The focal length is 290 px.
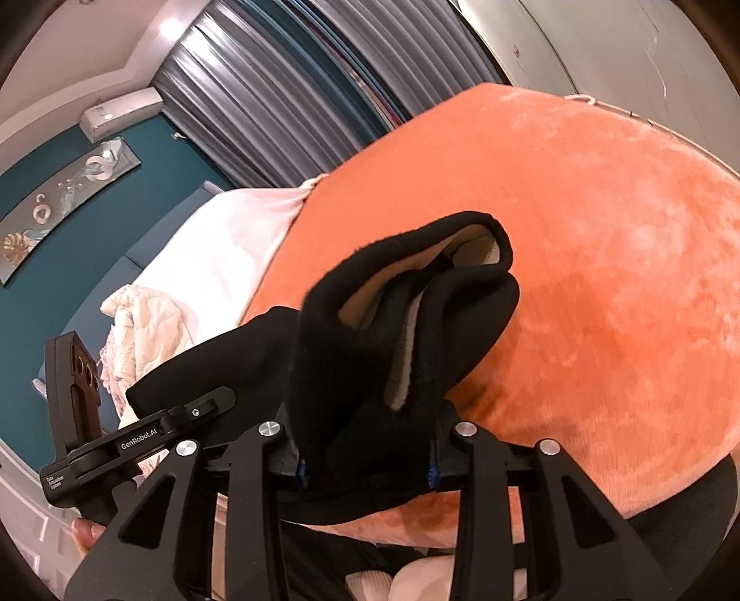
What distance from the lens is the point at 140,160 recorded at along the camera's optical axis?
1503mm

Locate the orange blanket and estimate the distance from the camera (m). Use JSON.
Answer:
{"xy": [601, 277], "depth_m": 0.198}

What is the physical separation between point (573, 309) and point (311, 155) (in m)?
2.278

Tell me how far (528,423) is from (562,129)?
543mm

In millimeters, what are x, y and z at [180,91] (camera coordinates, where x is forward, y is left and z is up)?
(1596, 1663, 1868)

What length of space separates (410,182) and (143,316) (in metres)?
0.857

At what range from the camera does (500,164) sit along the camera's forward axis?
1.441ft

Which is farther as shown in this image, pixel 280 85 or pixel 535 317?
pixel 280 85

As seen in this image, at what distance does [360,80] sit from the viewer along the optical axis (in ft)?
5.149

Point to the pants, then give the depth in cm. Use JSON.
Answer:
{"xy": [370, 370], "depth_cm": 7.2}

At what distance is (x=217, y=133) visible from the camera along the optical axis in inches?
77.10

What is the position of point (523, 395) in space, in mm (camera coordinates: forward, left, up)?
(190, -121, -73)

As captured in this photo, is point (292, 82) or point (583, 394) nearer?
point (583, 394)

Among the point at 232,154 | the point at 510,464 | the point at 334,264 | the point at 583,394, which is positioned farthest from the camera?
the point at 232,154

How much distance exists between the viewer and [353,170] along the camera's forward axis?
1239 millimetres

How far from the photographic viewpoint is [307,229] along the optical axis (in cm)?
97.5

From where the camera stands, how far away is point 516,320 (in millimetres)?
239

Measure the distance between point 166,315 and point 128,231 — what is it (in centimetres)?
121.6

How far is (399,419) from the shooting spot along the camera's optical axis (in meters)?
0.074
